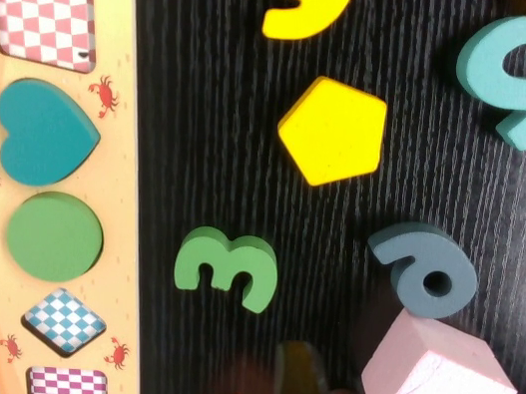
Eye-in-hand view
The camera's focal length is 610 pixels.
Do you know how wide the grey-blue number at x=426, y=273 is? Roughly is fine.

1 in.

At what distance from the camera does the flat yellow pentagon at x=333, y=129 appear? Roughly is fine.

8 in.

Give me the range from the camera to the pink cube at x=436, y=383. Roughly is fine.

8 in.

